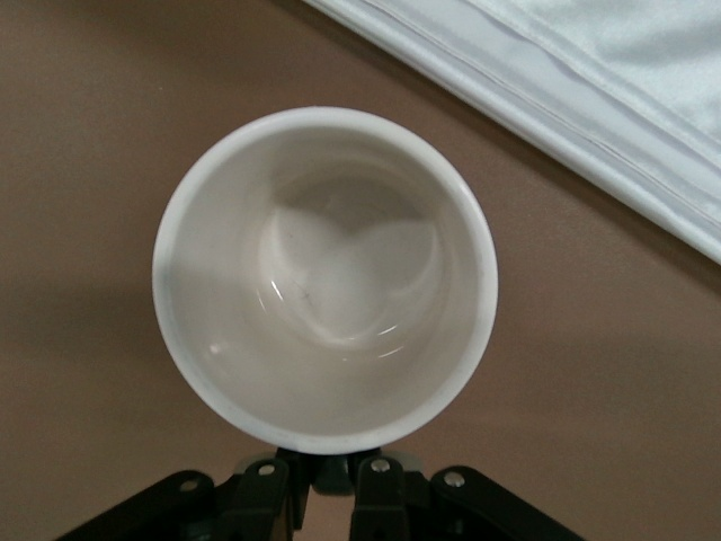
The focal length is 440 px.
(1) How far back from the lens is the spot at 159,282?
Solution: about 12.1 cm
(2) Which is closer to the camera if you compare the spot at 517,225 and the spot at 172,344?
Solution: the spot at 172,344
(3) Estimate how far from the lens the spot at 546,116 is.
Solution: about 18.9 cm
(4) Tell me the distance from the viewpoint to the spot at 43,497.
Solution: about 21.4 cm
